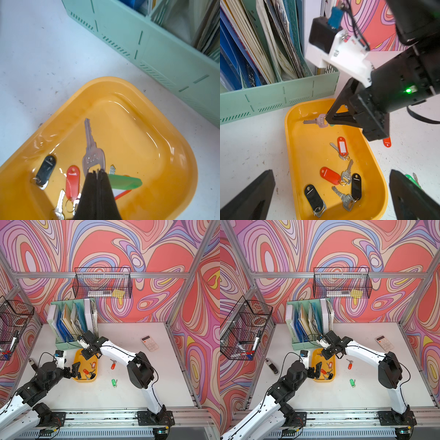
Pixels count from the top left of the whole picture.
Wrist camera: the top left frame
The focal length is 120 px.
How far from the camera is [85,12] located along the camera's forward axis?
7.88 inches

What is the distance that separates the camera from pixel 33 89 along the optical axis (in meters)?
0.229

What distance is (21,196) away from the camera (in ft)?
0.629

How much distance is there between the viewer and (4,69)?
0.239 meters

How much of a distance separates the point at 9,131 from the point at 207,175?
0.342m

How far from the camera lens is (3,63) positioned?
0.790 feet

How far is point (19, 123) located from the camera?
0.732 feet

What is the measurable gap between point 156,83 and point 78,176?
0.197 metres

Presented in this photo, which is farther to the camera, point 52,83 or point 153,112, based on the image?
point 52,83

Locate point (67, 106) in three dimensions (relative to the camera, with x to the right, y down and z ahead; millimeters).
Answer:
(-57, -4, 160)

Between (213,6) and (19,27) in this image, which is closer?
(213,6)

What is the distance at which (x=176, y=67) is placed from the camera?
0.165 meters

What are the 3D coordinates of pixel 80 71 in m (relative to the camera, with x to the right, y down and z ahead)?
(-0.056, -0.068, 0.227)

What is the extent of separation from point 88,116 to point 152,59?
13.1cm

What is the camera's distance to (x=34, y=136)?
0.512 feet

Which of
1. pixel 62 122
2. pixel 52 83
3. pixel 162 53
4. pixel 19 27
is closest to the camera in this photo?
pixel 162 53

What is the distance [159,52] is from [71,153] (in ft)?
0.644
